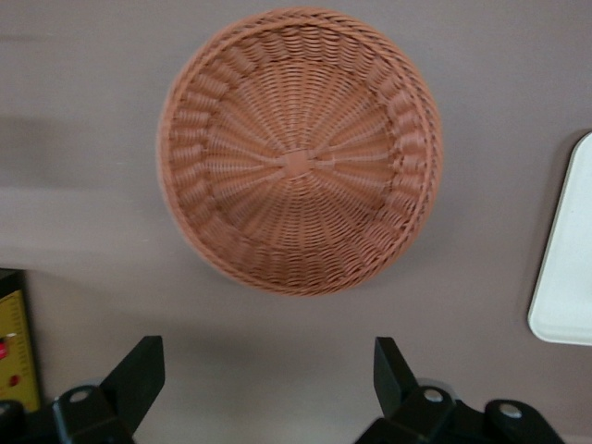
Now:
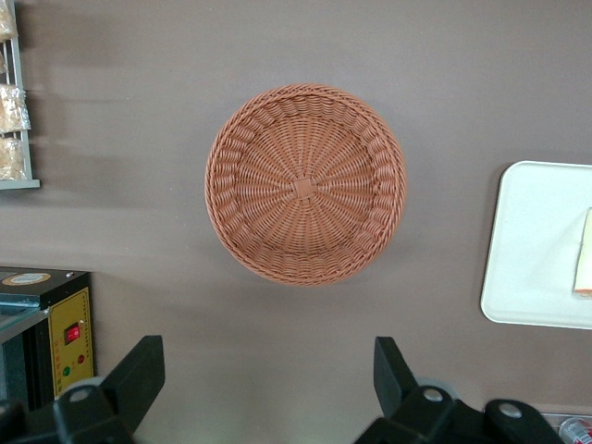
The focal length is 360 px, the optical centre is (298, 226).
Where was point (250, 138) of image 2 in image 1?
[221, 92]
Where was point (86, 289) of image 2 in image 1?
[17, 292]
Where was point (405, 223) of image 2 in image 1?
[434, 212]
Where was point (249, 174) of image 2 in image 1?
[222, 143]
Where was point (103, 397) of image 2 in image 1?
on the gripper
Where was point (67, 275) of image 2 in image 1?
out of view
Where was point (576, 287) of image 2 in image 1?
out of view
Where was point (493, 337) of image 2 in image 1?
[541, 358]
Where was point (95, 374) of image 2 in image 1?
[43, 393]
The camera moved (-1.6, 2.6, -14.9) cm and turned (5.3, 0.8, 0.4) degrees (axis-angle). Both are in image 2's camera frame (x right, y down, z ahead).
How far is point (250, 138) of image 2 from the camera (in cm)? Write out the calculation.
Match in image 1: (221, 92)
Lens distortion: small
Corrected for the turn = (221, 92) rotated by (-5.3, -0.8, -0.4) degrees = (217, 129)
Disparity in x = 217 - 250 = -33 px
Pixels from centre = 217 - 298 = -81 px
Depth = (focal length × move right - pixels from centre × move ahead) / disparity = (360 × (-1.6) - (-81) × (-14.9)) / (-33) = (-576 - 1206.9) / (-33) = -1782.9 / (-33) = 54.0 cm
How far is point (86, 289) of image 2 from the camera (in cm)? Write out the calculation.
Match in image 1: (17, 292)
Lens distortion: small
Corrected for the turn = (17, 292) rotated by (-5.3, -0.8, -0.4) degrees = (3, 330)
Disparity in x = 3 - 86 = -83 px
Pixels from centre = 3 - 298 = -295 px
Depth = (focal length × move right - pixels from centre × move ahead) / disparity = (360 × (-1.6) - (-295) × (-14.9)) / (-83) = (-576 - 4395.5) / (-83) = -4971.5 / (-83) = 59.9 cm
